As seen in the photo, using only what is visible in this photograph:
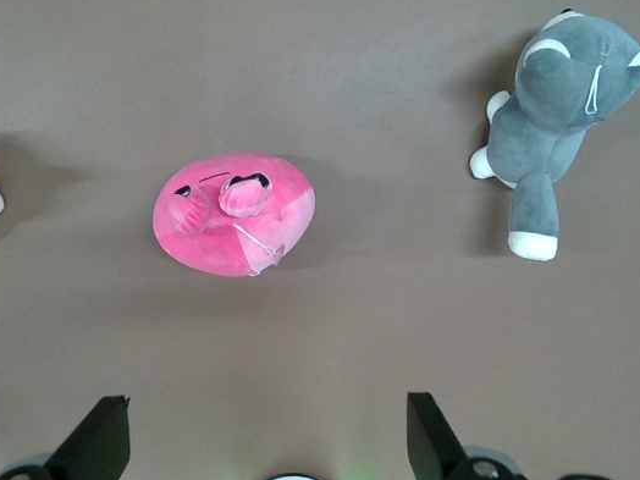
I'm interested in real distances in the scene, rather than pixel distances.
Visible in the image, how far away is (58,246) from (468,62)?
1.970 feet

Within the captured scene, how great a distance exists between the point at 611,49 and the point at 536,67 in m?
0.07

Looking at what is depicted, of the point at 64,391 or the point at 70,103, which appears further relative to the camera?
the point at 64,391

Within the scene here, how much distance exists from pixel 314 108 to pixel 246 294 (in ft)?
0.89

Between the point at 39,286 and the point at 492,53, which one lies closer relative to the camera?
the point at 492,53

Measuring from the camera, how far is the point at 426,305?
669 millimetres

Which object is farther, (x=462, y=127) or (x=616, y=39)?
(x=462, y=127)

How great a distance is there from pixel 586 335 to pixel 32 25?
0.86 m

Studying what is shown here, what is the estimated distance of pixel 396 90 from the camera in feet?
1.99

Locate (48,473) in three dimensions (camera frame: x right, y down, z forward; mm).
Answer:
(-65, 55, 110)

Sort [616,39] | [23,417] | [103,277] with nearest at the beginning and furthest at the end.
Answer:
1. [616,39]
2. [103,277]
3. [23,417]

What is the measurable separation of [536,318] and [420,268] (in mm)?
181

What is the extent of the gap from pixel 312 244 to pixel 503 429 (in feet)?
1.31

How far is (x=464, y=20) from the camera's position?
58.9cm

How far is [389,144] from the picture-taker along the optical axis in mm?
621

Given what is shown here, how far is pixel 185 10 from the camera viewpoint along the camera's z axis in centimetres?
57.9

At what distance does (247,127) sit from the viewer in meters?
0.61

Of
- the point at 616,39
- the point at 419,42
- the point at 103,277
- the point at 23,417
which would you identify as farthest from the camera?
the point at 23,417

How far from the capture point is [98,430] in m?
0.13

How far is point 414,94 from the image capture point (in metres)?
0.61

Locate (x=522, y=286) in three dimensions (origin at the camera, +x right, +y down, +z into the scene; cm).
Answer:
(27.9, 6.4, 66.5)

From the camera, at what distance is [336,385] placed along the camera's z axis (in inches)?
27.25

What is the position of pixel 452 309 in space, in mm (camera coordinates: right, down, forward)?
(185, 97, 671)
